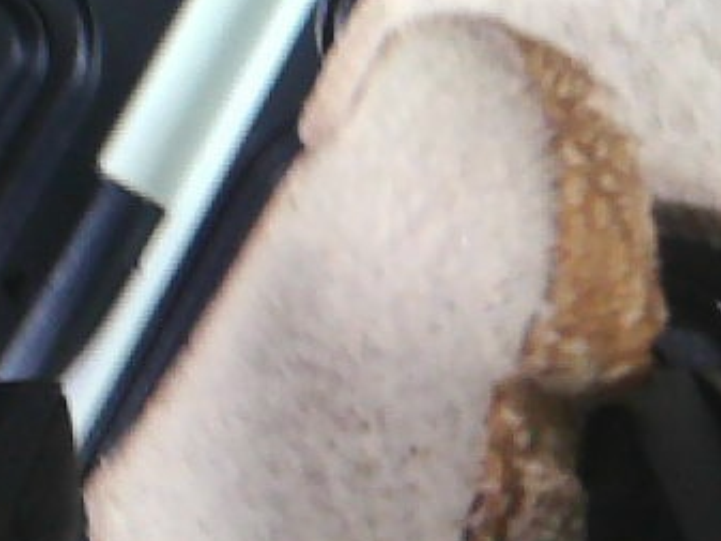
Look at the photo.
- pixel (x=508, y=169) z distance from camera: 12.8 cm.
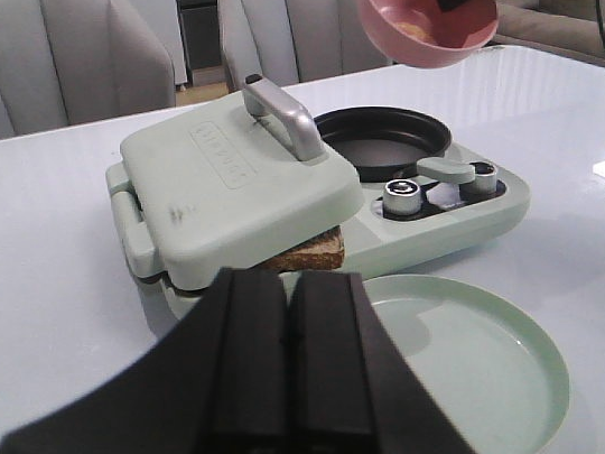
- pixel (x=331, y=352) z distance from camera: 8.7 cm.
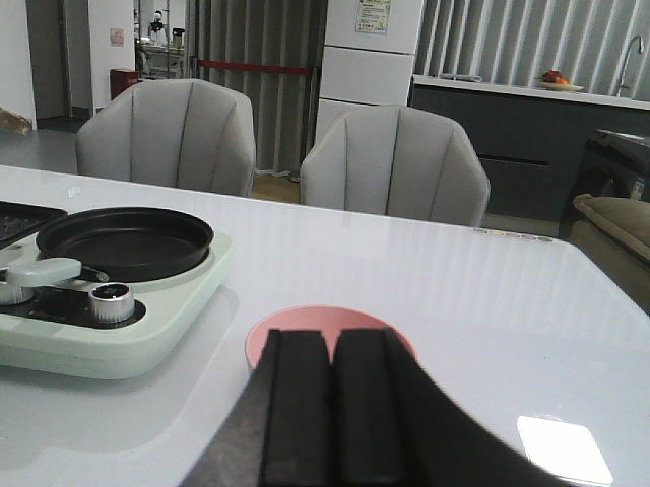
- pixel (x=558, y=348) z distance from camera: 53.6 cm.
